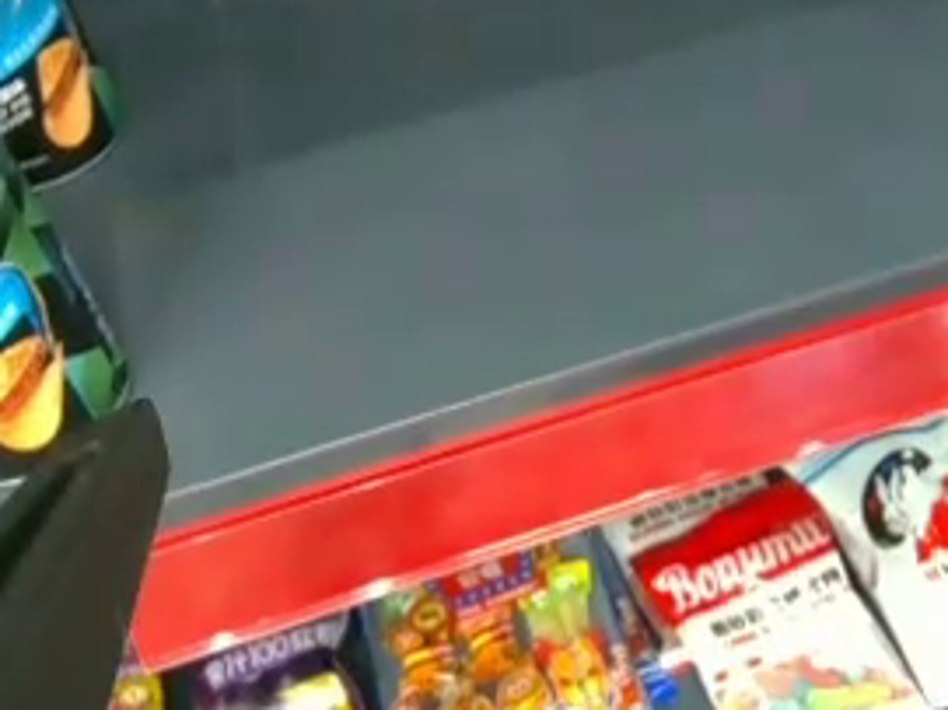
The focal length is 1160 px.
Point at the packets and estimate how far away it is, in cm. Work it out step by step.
Location: (760, 606)
Edges: (703, 679), (854, 598)
Size in pixels = √((854 - 703)² + (679 - 598)²) = 171 px
Real size ≈ 10.7 cm
Depth = focal length · real size / size in pixels = 1160 · 10.7 / 171 = 72.6 cm
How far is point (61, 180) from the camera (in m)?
0.423
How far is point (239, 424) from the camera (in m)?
0.340
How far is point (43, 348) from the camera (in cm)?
31.2
